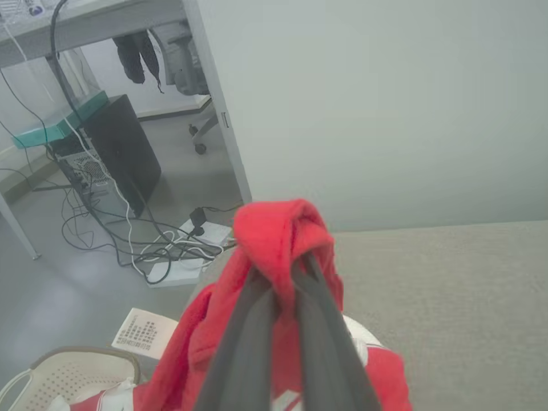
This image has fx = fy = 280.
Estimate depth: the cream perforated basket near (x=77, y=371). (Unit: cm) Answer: 64.8 cm
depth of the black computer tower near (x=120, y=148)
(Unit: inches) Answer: 53.4 in
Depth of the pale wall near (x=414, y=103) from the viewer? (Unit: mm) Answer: 574 mm
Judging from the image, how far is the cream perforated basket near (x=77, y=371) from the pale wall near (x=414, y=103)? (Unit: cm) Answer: 97.6 cm
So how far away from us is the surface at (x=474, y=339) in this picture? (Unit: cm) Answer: 26.1 cm
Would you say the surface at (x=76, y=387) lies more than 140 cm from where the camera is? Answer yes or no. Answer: No
